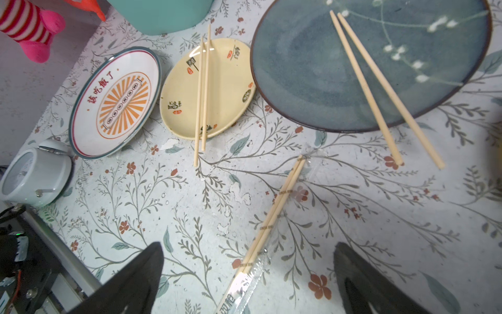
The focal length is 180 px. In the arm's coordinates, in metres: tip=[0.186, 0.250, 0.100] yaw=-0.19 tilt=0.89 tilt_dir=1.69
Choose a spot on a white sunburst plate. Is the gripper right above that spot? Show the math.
White sunburst plate: pixel (105, 123)
Spot straight below the gripper: (281, 242)
Offset right in the image ≈ -0.297 m
Offset up in the image ≈ 0.171 m
Image right, in the arm's axes = (cos(yaw), sin(yaw)) = (cos(-0.19), sin(-0.19)) = (0.982, -0.189)
Image up, in the arm's axes = (-sin(yaw), cos(yaw)) = (0.189, 0.982)
Move = offset right × image right + offset up × image up = -0.297 × (0.982, -0.189) + 0.171 × (0.189, 0.982) = (-0.259, 0.224) m
Goal = tip + move = (0.186, 0.250) + (-0.259, 0.224) = (-0.073, 0.474) m
Distance to move = √((-0.259)² + 0.224²) = 0.342 m
Lined up (within 0.02 m)? 0.342 ≥ 0.02, so no
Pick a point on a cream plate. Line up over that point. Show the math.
Cream plate: pixel (232, 87)
Spot straight below the gripper: (281, 242)
Offset right in the image ≈ -0.055 m
Offset up in the image ≈ 0.183 m
Image right, in the arm's axes = (cos(yaw), sin(yaw)) = (cos(-0.19), sin(-0.19)) = (0.982, -0.189)
Image up, in the arm's axes = (-sin(yaw), cos(yaw)) = (0.189, 0.982)
Move = offset right × image right + offset up × image up = -0.055 × (0.982, -0.189) + 0.183 × (0.189, 0.982) = (-0.019, 0.190) m
Goal = tip + move = (0.186, 0.250) + (-0.019, 0.190) = (0.167, 0.440) m
Distance to move = √((-0.019)² + 0.190²) = 0.191 m
Lined up before the move (within 0.02 m)? 0.191 ≥ 0.02, so no
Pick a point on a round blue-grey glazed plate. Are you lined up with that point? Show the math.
Round blue-grey glazed plate: pixel (426, 39)
Spot straight below the gripper: (281, 242)
Offset right in the image ≈ 0.161 m
Offset up in the image ≈ 0.180 m
Image right, in the arm's axes = (cos(yaw), sin(yaw)) = (cos(-0.19), sin(-0.19)) = (0.982, -0.189)
Image up, in the arm's axes = (-sin(yaw), cos(yaw)) = (0.189, 0.982)
Move = offset right × image right + offset up × image up = 0.161 × (0.982, -0.189) + 0.180 × (0.189, 0.982) = (0.192, 0.146) m
Goal = tip + move = (0.186, 0.250) + (0.192, 0.146) = (0.378, 0.396) m
Distance to move = √(0.192² + 0.146²) = 0.241 m
Lined up (within 0.02 m)? 0.241 ≥ 0.02, so no
